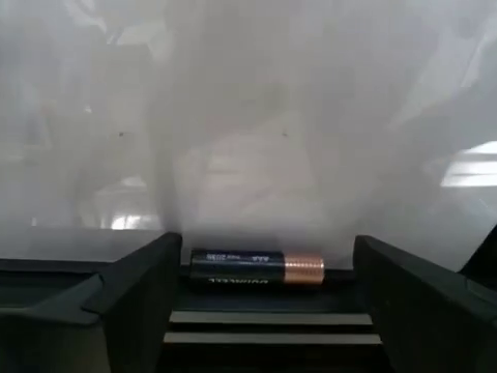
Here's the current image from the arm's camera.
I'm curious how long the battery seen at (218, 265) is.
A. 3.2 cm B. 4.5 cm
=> B.
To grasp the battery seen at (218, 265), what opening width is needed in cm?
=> 1.1 cm
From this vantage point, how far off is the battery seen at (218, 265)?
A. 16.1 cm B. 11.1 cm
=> B.
